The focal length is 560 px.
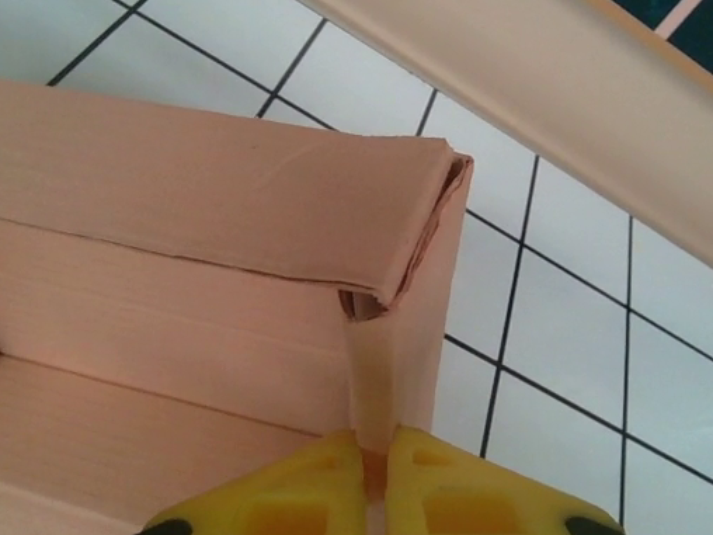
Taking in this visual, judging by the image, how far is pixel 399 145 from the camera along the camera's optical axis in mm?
99

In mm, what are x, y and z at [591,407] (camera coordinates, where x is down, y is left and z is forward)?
(90, -151, 354)

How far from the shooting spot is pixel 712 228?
481 mm

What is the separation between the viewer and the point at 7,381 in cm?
17.7

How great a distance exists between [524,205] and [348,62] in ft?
0.55

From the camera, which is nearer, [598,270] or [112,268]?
[112,268]

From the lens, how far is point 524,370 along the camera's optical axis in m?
0.34

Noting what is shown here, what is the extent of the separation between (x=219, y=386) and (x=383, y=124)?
26.9cm

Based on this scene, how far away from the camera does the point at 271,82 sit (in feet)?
1.19

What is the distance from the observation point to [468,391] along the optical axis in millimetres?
320

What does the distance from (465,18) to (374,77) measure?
8.6cm

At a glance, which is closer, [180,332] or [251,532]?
[251,532]

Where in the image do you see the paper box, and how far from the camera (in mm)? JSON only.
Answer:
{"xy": [181, 216], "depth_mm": 90}

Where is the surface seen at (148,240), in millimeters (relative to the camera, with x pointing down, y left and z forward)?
(-4, 33, 87)

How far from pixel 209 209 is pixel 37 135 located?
49 mm

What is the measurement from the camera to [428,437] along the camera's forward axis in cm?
8.8

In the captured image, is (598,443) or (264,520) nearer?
(264,520)

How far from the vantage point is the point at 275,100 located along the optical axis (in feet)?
1.17
